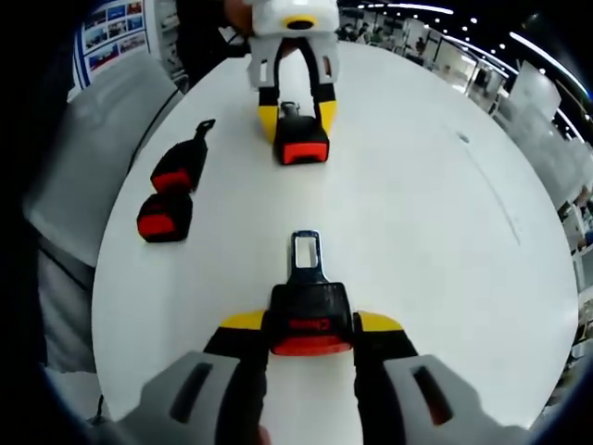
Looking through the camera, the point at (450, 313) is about 12 cm away.
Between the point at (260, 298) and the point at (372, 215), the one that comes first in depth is the point at (260, 298).
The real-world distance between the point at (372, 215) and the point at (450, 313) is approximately 12 cm.
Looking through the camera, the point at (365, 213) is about 17 cm away.
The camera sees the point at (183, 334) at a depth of 11 cm.
